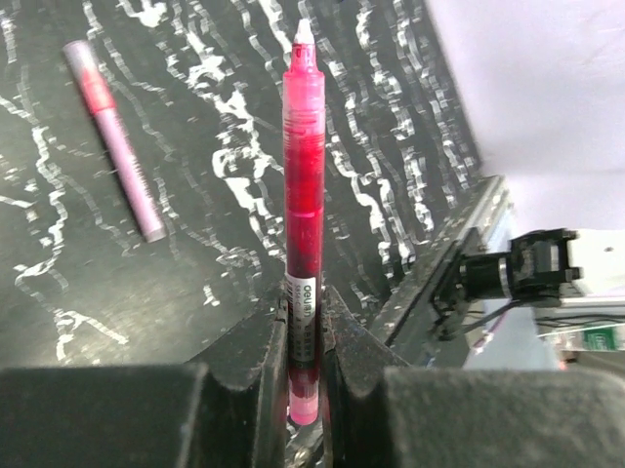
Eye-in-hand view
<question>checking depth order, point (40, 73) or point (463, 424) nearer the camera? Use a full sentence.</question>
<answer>Of point (40, 73) and point (463, 424), the shallower in depth is point (463, 424).</answer>
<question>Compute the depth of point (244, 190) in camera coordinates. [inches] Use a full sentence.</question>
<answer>The camera's distance to point (244, 190) comes out to 12.7 in.</answer>
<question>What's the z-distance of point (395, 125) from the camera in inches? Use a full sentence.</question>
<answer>The z-distance from the camera to point (395, 125) is 20.6 in.</answer>
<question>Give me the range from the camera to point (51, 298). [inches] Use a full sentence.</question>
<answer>Point (51, 298) appears at a camera distance of 8.4 in.</answer>
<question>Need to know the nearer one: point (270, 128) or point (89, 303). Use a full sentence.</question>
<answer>When point (270, 128) and point (89, 303) are compared by distance to the camera, the closer is point (89, 303).</answer>
